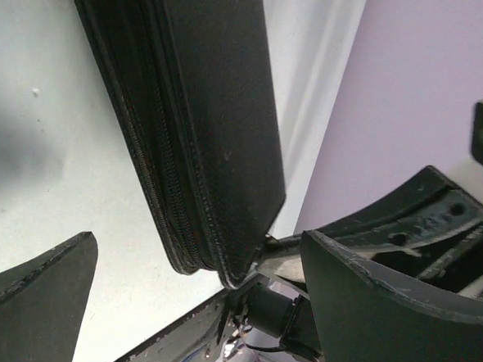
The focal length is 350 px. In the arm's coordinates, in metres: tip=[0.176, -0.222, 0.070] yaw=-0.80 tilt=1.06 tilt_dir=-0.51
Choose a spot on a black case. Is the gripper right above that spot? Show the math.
Black case: pixel (181, 53)
Spot straight below the gripper: (84, 196)
Gap right in the image ~ 0.016 m
Gap up in the image ~ 0.071 m
Image right, in the arm's axes = (cos(yaw), sin(yaw)) = (cos(-0.80), sin(-0.80)) = (0.697, -0.717)
Image up, in the arm's axes = (-sin(yaw), cos(yaw)) = (0.717, 0.697)
Move = gap right * image right + gap up * image up = 0.016 * (0.697, -0.717) + 0.071 * (0.717, 0.697) = (0.062, 0.038) m
Target = tip + move = (0.176, -0.222) + (0.062, 0.038) = (0.238, -0.184) m
Distance to move = sqrt(0.062**2 + 0.038**2) = 0.073 m
Lined up (within 0.02 m)? 0.073 >= 0.02, so no
